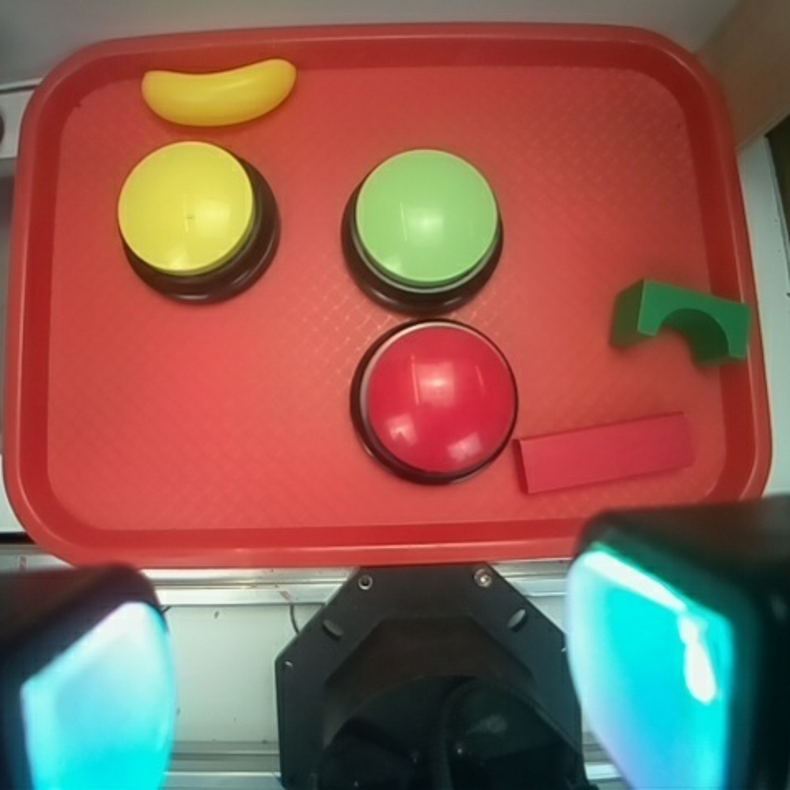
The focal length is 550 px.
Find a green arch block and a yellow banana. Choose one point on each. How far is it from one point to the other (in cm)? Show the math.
Green arch block: pixel (678, 316), depth ≈ 28.4 cm
Yellow banana: pixel (219, 91), depth ≈ 28.8 cm
Difference across the image ≈ 27.7 cm
Depth difference = 28.8 − 28.4 = 0.4 cm
Total distance = √(difference across the image² + depth difference²) = √(27.7² + 0.4²) = 27.7 cm
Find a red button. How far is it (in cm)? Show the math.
Position in the image: (436, 397)
Edges: (435, 321), (435, 483)
Size in the image = 483 − 321 = 162 px
True size ≈ 8.1 cm
Depth = focal length × true size ÷ size in the image = 550 × 8.1 ÷ 162 = 27.5 cm
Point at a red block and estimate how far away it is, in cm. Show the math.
Position in the image: (606, 453)
Edges: (523, 467), (692, 439)
Size in the image = √((692 − 523)² + (467 − 439)²) = 171 px
True size ≈ 9.4 cm
Depth = focal length × true size ÷ size in the image = 550 × 9.4 ÷ 171 = 30.2 cm
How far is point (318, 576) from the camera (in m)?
0.290
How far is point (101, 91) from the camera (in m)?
0.309
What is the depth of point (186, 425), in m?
0.292
